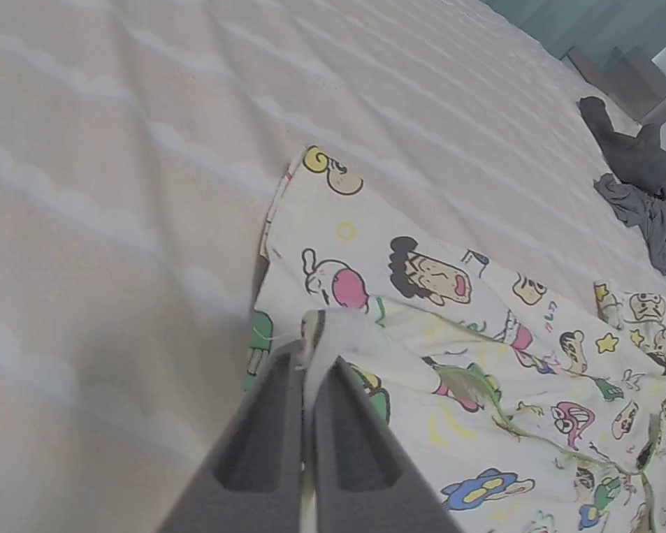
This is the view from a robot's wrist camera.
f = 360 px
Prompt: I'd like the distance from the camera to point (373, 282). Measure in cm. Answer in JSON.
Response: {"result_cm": 21.6}

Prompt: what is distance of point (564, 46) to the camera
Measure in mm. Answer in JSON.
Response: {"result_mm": 1273}

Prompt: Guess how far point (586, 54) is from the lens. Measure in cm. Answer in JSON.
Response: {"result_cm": 131.1}

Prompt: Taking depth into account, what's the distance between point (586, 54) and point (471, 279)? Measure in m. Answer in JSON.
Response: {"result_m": 1.816}

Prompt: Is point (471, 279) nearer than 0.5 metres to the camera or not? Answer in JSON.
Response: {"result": true}

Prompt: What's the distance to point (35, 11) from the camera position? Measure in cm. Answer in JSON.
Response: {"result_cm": 17.0}

